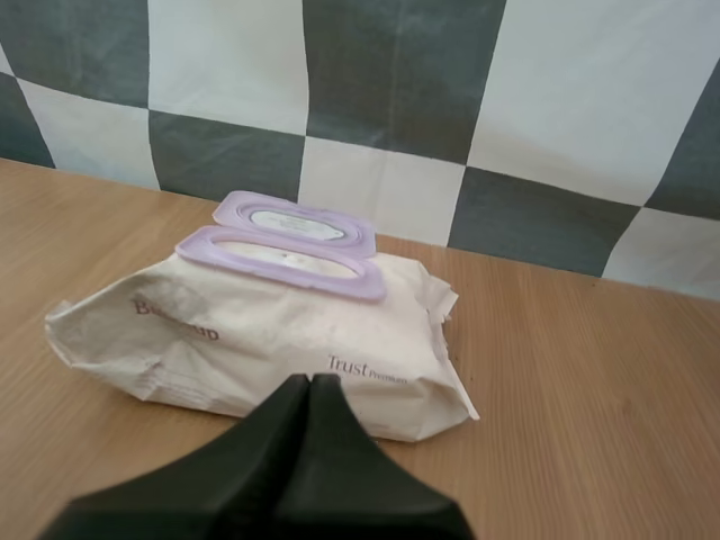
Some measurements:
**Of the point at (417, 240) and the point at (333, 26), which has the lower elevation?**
It's the point at (417, 240).

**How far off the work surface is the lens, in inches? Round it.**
It's 9 inches up.

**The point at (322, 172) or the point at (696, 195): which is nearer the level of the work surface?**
The point at (322, 172) is lower.

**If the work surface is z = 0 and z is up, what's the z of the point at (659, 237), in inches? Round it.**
It's 2 inches up.

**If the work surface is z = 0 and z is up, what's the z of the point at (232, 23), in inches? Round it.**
Its height is 7 inches.

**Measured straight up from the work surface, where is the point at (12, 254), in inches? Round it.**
It's 0 inches up.

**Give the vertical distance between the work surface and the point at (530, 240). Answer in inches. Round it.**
It's 1 inch up.

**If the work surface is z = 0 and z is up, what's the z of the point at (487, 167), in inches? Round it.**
Its height is 3 inches.

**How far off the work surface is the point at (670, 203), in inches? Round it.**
Its height is 4 inches.

